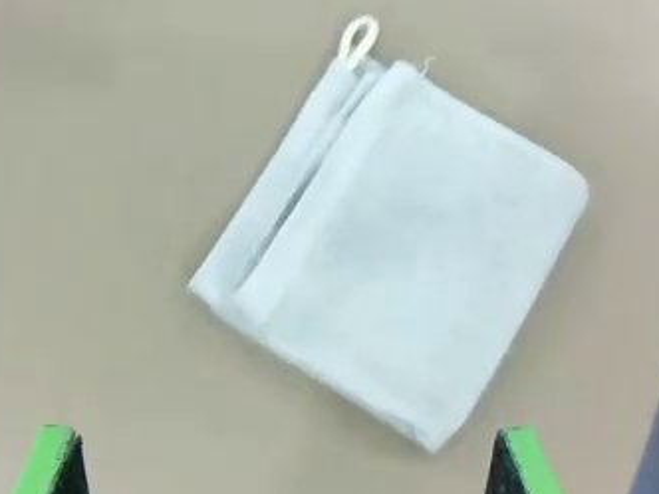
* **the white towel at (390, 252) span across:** 17.5 centimeters
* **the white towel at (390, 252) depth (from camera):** 40.1 centimeters
